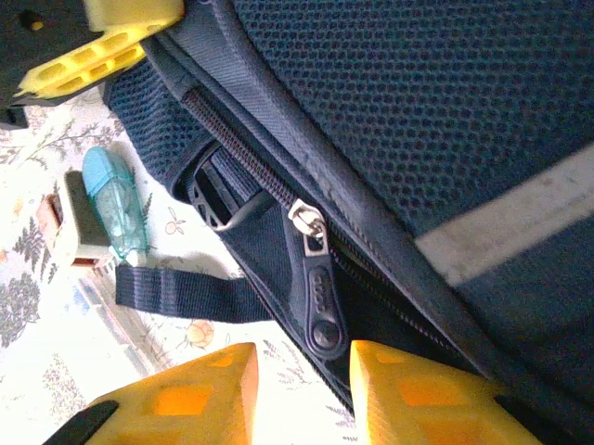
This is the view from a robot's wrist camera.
Question: Where does the black buckle lie, in millimeters, relative to the point between the gripper's closed fingertips? Use camera axes x right, y down, z forward.
Answer: (-37, -46, 51)

